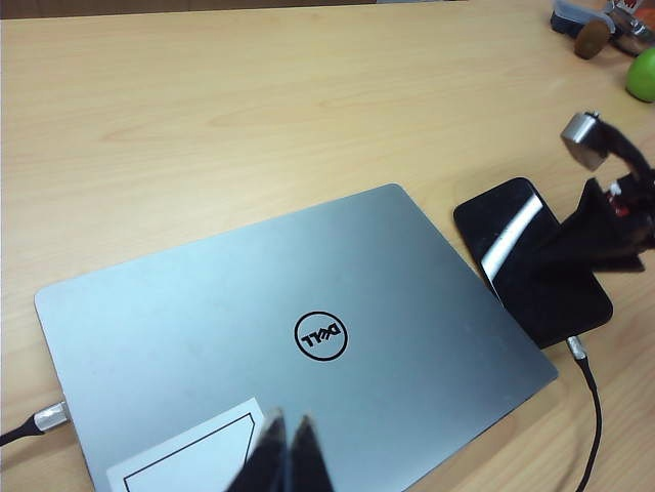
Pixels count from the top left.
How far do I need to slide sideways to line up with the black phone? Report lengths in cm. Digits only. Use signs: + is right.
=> 18.6
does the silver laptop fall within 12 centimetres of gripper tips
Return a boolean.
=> False
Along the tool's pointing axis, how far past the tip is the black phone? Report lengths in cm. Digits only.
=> 31.4
